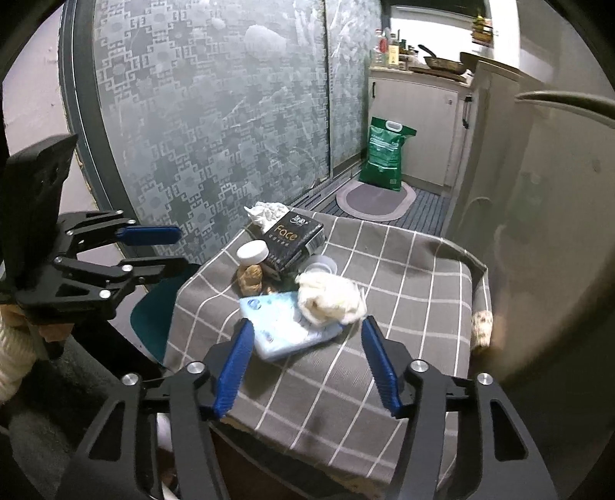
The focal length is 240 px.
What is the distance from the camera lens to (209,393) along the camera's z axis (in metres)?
0.065

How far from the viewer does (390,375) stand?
0.074 metres

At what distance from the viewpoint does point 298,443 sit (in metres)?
0.140

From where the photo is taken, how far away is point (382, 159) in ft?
4.042

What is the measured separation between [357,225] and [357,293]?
0.338ft

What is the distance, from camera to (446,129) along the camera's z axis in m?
0.984

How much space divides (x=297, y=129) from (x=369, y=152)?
634 millimetres

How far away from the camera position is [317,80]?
0.763 m

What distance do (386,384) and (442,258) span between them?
20.8cm

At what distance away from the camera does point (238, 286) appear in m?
0.238

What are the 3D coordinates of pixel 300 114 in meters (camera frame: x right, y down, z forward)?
(-0.023, -0.559, 0.786)

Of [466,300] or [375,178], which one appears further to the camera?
[375,178]

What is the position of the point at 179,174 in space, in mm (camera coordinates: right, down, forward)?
(-324, -217, 508)

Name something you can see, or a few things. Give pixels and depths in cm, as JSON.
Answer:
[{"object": "frosted sliding door", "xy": [211, 115], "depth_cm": 50.6}, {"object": "crumpled white tissue", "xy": [331, 298], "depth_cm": 17.5}, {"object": "blue tissue pack", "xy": [285, 327], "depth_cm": 17.1}, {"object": "white-capped jar", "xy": [253, 252], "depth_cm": 22.1}, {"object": "black box", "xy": [292, 240], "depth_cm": 23.8}, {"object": "brown paper wad", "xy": [250, 279], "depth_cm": 21.7}]

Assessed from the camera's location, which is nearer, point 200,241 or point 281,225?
point 281,225

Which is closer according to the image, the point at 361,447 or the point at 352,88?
the point at 361,447

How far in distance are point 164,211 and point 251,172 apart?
0.317 meters

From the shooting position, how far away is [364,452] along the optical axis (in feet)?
0.414
